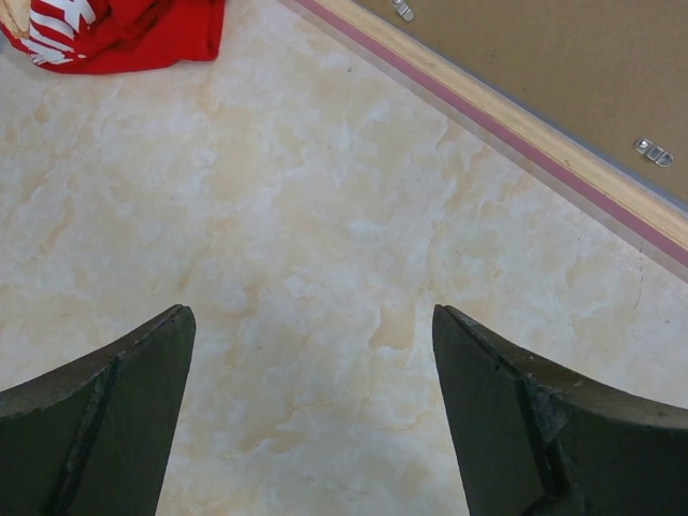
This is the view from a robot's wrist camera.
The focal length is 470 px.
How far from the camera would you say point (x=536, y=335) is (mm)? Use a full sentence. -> The camera is separated from point (x=536, y=335) by 314mm.
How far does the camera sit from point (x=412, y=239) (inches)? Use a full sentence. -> The distance from the camera to point (x=412, y=239) is 13.3in.
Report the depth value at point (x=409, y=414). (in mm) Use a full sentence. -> Relative to the camera, point (x=409, y=414) sits at a depth of 320mm.
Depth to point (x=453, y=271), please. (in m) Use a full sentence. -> Seen from the camera, point (x=453, y=271) lies at a depth of 0.329m.
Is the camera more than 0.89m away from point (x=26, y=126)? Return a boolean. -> False
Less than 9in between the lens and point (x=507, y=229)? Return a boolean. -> False
